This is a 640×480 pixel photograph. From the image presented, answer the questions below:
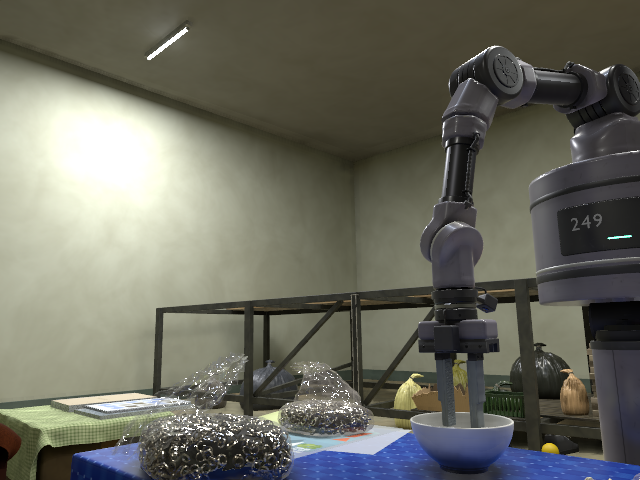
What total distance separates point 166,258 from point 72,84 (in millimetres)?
1678

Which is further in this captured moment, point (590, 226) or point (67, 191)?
point (67, 191)

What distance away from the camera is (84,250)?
13.803 ft

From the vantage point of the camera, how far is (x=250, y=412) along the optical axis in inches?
136.59

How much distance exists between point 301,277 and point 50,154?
9.518ft

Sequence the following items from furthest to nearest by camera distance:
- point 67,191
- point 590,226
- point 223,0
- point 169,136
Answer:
1. point 169,136
2. point 67,191
3. point 223,0
4. point 590,226

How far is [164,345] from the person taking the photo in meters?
4.600

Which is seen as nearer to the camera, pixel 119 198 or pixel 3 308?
pixel 3 308

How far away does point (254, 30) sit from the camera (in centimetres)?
391.8

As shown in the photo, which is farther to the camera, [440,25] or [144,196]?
[144,196]

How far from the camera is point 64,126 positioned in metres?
4.229

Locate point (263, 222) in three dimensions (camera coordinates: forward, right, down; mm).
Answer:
(5647, -622, -193)

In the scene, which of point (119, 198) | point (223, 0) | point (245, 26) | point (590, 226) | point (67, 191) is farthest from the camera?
point (119, 198)

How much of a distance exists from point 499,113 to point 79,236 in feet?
14.135

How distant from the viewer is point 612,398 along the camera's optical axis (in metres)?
0.966

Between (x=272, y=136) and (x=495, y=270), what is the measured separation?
9.458 ft

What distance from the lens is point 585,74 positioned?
1.005m

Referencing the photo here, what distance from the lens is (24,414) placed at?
1577mm

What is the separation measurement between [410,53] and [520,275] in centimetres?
246.9

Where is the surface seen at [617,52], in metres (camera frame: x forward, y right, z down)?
(4.319, 2.507, -1.580)

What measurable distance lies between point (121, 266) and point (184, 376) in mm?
1161

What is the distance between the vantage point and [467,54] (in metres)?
4.310

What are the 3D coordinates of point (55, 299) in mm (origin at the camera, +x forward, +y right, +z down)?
(3995, -2061, 464)
